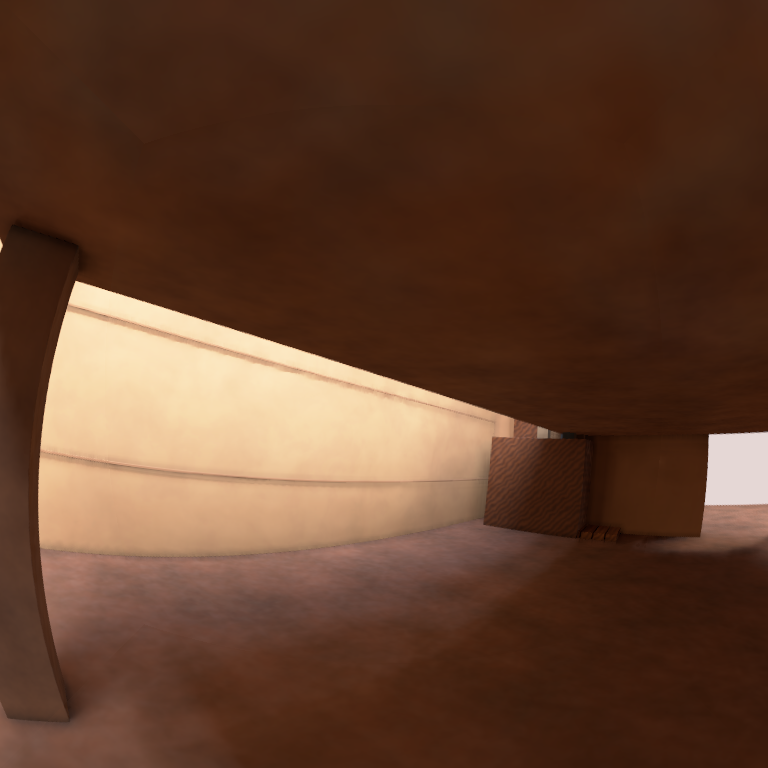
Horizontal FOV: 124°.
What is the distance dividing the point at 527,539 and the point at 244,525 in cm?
175.9

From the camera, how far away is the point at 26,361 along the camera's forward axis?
0.950 feet

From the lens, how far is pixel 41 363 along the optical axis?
30.6cm

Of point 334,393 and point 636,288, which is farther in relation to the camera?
point 334,393

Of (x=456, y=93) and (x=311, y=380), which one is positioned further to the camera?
(x=311, y=380)

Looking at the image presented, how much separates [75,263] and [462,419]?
99.98 inches

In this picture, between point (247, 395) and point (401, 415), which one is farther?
point (401, 415)

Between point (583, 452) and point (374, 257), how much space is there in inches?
92.02

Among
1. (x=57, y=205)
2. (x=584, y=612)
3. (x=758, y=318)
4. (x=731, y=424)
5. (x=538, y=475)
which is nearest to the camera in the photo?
(x=57, y=205)

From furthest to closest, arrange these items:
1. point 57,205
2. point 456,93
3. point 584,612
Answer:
point 584,612 > point 57,205 > point 456,93

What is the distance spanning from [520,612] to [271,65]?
139.2 centimetres

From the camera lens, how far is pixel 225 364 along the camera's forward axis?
1.326 meters

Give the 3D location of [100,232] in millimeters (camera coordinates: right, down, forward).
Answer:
(-354, -189, 316)

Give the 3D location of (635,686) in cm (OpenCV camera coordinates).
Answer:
(58.4, 70.2, 45.7)

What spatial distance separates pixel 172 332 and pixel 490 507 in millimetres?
2416

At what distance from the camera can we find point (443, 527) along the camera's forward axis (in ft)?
7.850

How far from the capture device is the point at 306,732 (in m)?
0.401

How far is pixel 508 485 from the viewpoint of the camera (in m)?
2.490

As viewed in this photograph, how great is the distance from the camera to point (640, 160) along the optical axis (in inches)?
6.69

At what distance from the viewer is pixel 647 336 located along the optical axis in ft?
1.539

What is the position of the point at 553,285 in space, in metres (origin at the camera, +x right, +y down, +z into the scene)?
(0.203, -0.118, 0.382)

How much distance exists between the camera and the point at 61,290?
32.5 cm

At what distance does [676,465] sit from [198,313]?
2.892 m
